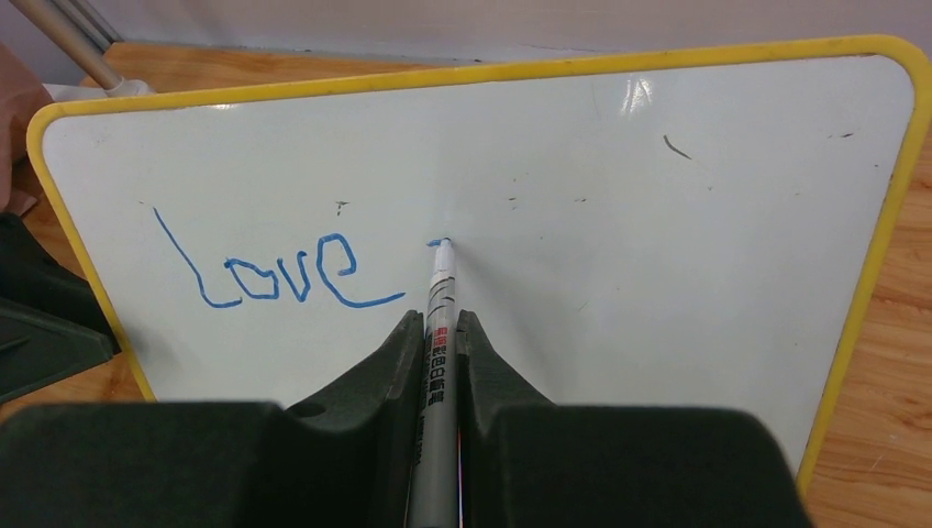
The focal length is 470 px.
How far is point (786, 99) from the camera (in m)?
0.161
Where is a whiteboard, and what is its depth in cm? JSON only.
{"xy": [652, 200], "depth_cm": 18.1}
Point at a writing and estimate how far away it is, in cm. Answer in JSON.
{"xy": [241, 268], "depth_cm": 21.7}
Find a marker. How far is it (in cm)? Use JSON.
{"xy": [432, 506], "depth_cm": 8.1}
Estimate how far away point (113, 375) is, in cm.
42.1
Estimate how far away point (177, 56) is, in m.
0.629
